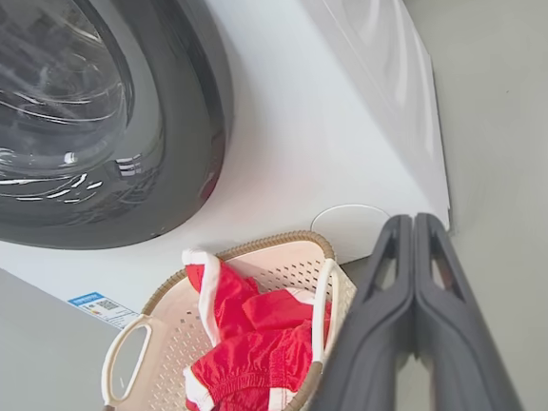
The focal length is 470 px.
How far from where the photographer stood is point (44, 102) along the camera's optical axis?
23.65 inches

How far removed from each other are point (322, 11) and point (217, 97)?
0.128 m

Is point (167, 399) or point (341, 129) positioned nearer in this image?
point (341, 129)

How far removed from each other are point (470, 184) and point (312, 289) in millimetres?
284

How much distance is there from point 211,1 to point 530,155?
485 millimetres

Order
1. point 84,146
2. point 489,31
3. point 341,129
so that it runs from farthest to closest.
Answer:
point 489,31 → point 84,146 → point 341,129

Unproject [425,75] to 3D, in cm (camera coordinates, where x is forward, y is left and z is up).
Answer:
(80.3, -26.9, 23.7)

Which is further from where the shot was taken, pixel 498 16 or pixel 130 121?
pixel 498 16

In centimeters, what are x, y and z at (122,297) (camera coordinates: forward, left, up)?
(83.6, 23.7, -14.8)

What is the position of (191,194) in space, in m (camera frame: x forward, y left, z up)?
(0.557, 0.088, 0.012)

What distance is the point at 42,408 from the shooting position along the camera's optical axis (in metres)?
1.006

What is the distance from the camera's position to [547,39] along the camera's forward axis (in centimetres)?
76.5

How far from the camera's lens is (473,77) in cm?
82.4

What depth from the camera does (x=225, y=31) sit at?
0.442 m

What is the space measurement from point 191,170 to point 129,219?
5.04 inches

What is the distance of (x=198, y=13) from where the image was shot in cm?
40.9

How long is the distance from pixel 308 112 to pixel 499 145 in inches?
14.49

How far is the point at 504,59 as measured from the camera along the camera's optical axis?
80.2cm

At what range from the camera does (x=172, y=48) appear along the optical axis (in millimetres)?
422

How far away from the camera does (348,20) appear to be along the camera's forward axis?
0.509 meters

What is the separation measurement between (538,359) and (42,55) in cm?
61.8

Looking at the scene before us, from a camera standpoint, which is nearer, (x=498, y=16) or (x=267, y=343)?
(x=267, y=343)

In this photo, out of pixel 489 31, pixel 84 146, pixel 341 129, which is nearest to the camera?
pixel 341 129
